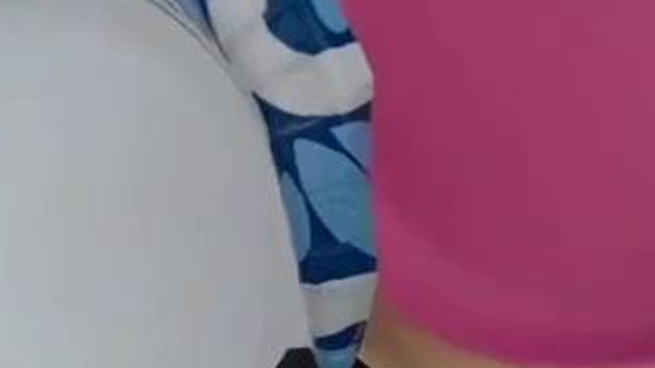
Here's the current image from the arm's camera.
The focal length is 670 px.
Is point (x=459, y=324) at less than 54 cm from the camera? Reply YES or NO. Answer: YES.
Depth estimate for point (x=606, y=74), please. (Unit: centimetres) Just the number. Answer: 24.2
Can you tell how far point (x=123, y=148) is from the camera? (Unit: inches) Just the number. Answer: 5.4
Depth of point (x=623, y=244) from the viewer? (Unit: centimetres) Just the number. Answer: 24.1
